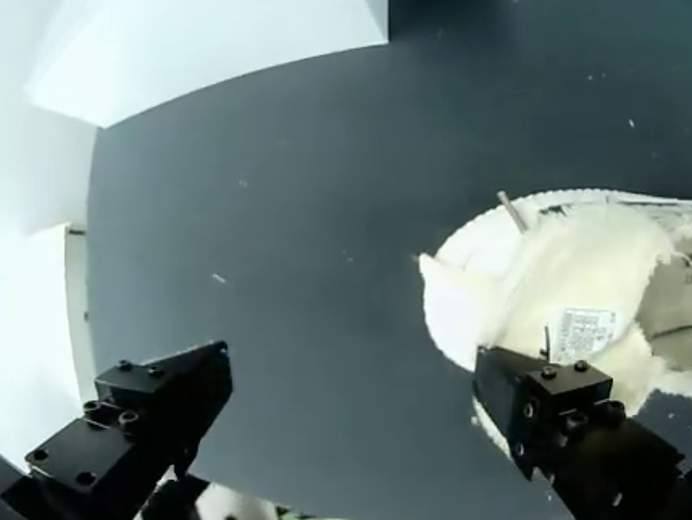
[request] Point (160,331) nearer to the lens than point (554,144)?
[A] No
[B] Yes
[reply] A
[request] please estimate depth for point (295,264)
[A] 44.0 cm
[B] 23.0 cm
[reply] B
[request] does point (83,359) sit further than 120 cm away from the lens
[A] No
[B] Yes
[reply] A
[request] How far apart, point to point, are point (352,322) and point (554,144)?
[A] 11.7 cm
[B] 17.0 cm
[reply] B
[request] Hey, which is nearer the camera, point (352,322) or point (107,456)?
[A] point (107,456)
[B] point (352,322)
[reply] A
